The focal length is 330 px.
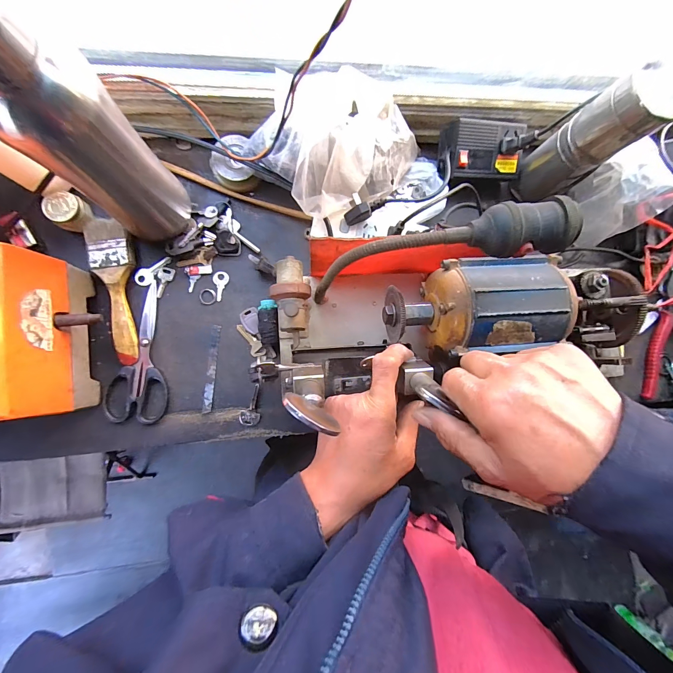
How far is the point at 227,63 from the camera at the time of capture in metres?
0.345

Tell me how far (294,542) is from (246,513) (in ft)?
0.173

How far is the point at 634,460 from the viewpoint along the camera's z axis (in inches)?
6.48

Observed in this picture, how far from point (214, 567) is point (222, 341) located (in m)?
0.246

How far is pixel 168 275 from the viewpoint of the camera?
409 millimetres

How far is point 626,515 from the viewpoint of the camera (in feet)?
0.550

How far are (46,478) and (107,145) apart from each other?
3.011 ft

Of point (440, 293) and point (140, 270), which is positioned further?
point (140, 270)

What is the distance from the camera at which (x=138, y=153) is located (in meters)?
0.293

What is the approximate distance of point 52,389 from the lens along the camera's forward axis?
314 mm

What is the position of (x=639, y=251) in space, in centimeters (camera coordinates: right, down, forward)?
(42.9, -12.0, 46.3)

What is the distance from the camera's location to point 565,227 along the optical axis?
0.224m

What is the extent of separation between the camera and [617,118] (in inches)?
12.75

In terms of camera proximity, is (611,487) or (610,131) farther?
(610,131)

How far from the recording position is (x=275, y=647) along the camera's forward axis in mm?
159

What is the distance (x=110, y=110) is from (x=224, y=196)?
6.92 inches

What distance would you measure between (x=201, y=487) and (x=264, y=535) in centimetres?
103.3

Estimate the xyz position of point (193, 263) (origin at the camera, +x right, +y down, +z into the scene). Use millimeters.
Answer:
(-182, -93, 415)

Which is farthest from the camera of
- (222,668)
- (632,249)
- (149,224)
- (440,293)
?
(632,249)

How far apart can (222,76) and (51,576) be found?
140.7 cm

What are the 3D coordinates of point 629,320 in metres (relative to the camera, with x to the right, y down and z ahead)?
(0.341, -0.019, 0.381)

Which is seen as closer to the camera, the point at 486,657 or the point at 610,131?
the point at 486,657

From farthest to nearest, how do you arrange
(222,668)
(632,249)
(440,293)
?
(632,249) > (440,293) > (222,668)
